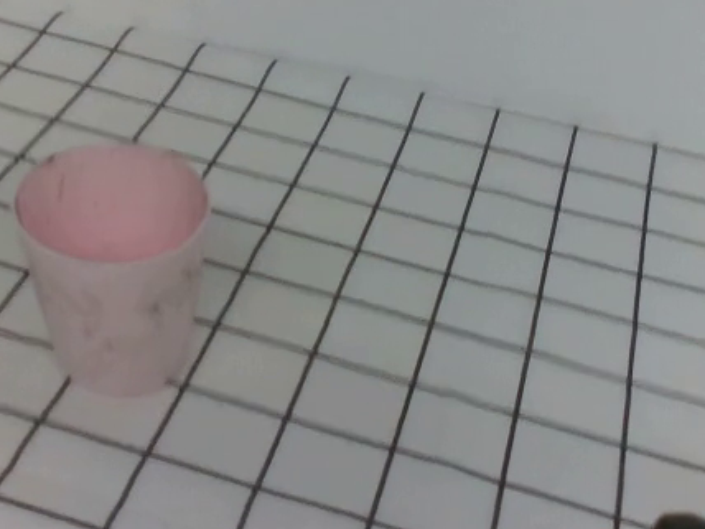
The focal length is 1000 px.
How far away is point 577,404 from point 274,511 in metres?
0.151

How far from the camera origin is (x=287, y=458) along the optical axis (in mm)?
411

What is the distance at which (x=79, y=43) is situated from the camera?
61.1 centimetres

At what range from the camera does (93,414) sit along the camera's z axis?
414 mm

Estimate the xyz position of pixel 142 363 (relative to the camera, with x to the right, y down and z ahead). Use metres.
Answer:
(-0.087, 0.041, 0.408)

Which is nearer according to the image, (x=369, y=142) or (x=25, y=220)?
(x=25, y=220)

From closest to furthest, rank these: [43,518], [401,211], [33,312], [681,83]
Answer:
1. [43,518]
2. [33,312]
3. [401,211]
4. [681,83]

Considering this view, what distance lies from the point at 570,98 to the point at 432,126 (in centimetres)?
8.4

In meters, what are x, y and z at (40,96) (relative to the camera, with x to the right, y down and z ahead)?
(-0.176, -0.095, 0.569)

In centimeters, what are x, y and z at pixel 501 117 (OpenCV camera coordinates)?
(9.0, -8.8, 61.2)

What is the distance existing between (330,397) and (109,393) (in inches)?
3.74

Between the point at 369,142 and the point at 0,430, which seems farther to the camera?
the point at 369,142

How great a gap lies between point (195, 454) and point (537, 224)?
0.236 metres

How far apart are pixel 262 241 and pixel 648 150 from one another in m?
0.250

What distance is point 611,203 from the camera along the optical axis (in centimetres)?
56.6

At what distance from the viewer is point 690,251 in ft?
1.789

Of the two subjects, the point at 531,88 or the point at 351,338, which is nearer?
the point at 351,338

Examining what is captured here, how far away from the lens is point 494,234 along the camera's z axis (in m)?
0.533

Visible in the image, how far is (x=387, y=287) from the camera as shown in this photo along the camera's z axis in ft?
1.619

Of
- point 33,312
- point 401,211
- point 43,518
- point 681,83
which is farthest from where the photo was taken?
point 681,83

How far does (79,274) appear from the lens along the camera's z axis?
1.191 ft

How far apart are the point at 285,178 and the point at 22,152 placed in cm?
14.0

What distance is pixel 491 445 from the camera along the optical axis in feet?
1.412
